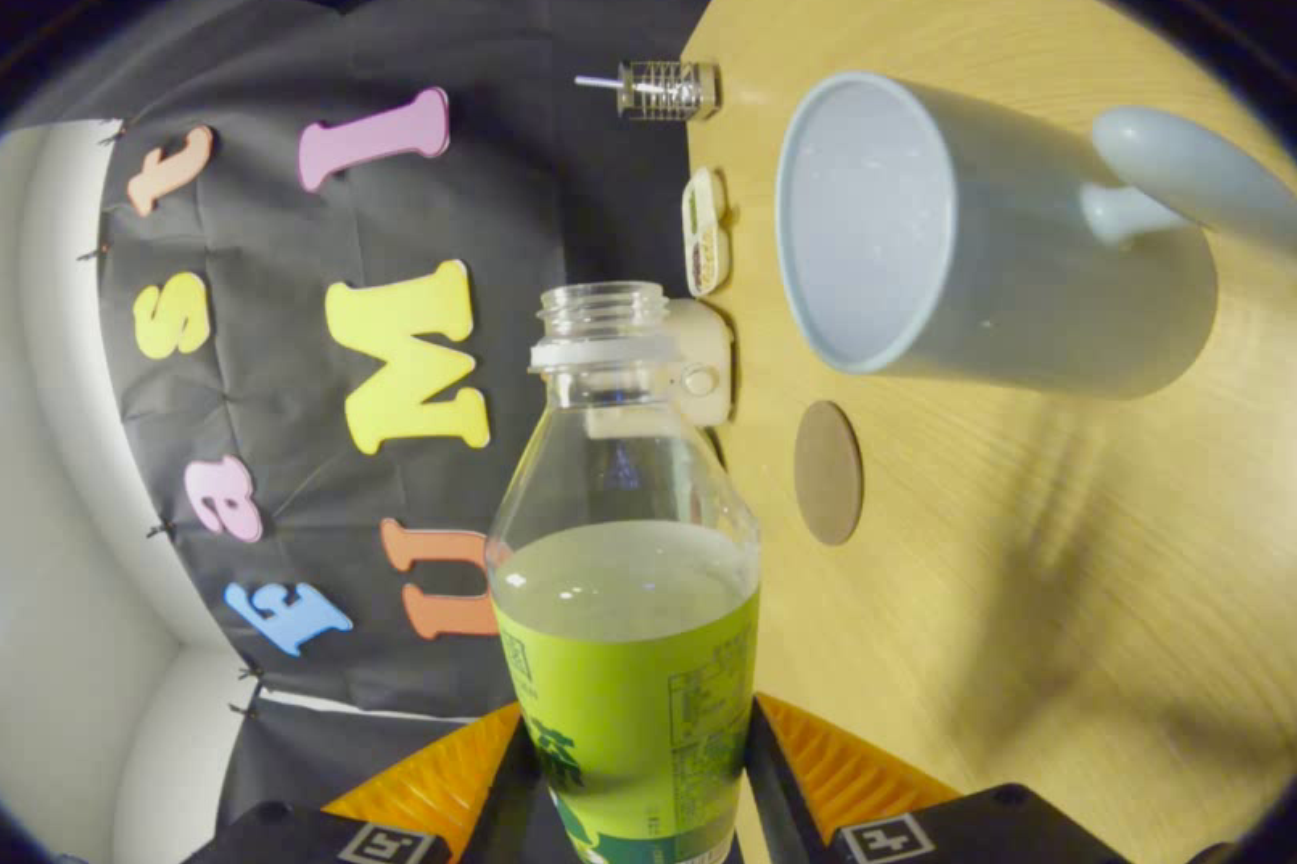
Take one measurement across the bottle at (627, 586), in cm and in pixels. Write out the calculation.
Real size ≈ 5.3 cm
Endpoints: (489, 586), (757, 586)
Apparent size = 757 - 489 = 268 px
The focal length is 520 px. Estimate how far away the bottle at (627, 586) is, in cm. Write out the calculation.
Distance = focal length × real size / apparent size = 520 × 5.3 / 268 = 10.3 cm
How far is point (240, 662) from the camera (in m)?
1.07
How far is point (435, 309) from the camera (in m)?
0.71
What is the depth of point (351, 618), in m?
0.98
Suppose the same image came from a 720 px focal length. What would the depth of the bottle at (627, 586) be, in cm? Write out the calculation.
Distance = focal length × real size / apparent size = 720 × 5.3 / 268 = 14.2 cm
